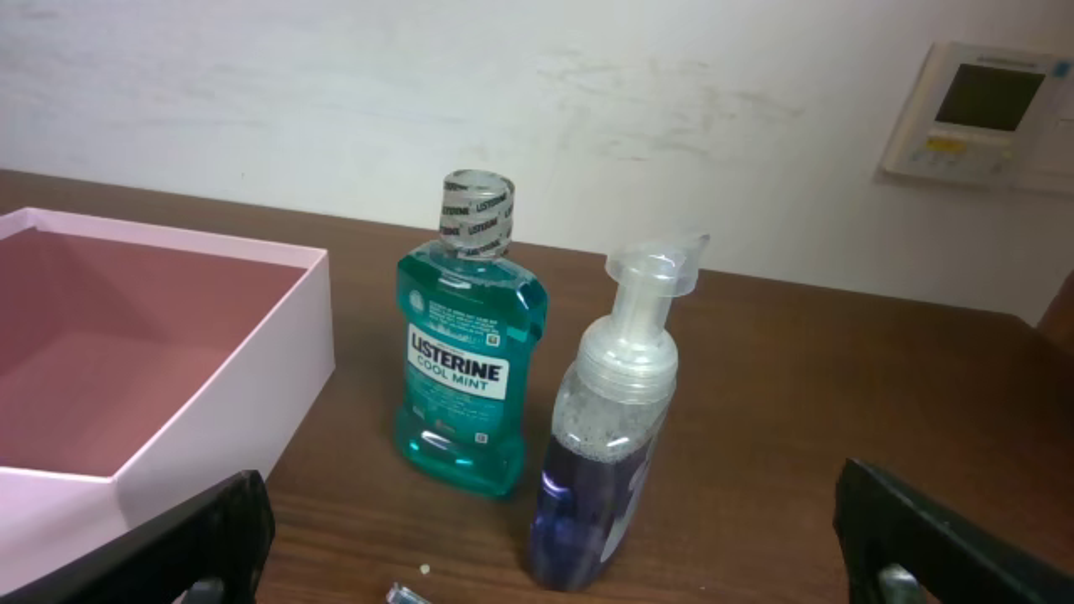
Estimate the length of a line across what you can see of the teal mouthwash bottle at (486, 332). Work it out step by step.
Physical size: about 6.8 cm
Opposite edges: (408, 332), (542, 333)
Size in the image = sqrt((542 - 408)^2 + (333 - 332)^2) = 134 px
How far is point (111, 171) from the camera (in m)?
0.618
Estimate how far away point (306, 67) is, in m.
0.549
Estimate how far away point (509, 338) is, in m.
0.250
